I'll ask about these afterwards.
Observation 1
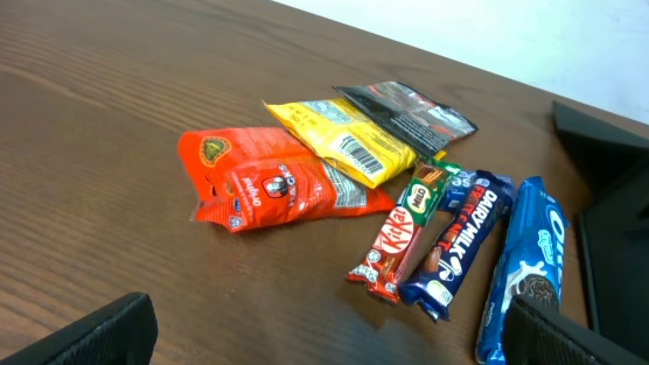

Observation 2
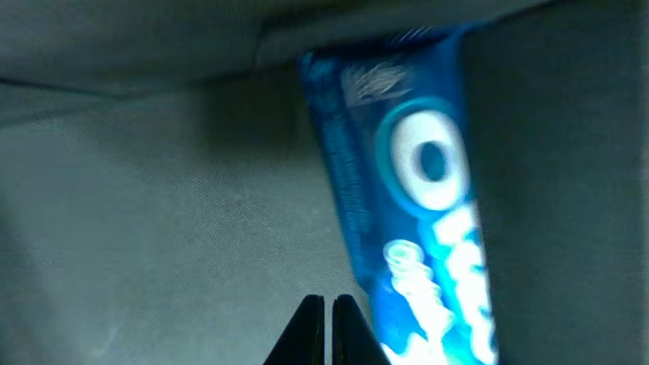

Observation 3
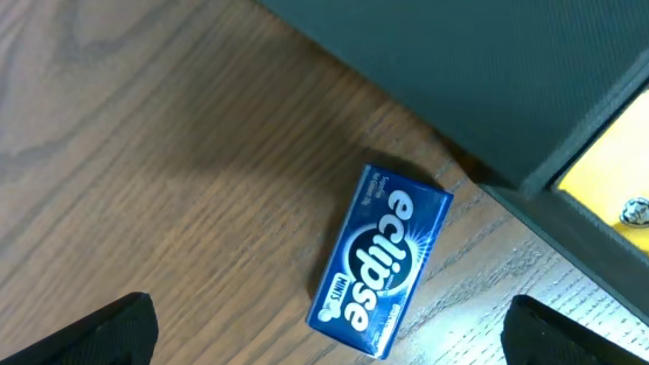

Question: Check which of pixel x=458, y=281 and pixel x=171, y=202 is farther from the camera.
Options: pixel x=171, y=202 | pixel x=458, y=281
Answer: pixel x=171, y=202

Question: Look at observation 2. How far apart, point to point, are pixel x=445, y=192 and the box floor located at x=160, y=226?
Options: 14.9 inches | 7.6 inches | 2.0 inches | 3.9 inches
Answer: 3.9 inches

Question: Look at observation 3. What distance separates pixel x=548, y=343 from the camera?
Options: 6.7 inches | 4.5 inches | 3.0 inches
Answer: 3.0 inches

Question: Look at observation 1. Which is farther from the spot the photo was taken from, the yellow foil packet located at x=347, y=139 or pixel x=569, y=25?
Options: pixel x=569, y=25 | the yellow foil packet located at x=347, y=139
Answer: pixel x=569, y=25

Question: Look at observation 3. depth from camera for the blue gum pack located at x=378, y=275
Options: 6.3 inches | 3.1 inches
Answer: 6.3 inches

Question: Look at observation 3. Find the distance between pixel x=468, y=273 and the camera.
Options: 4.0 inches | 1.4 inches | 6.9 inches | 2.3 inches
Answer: 6.9 inches

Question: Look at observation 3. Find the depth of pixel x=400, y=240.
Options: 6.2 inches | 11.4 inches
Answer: 6.2 inches

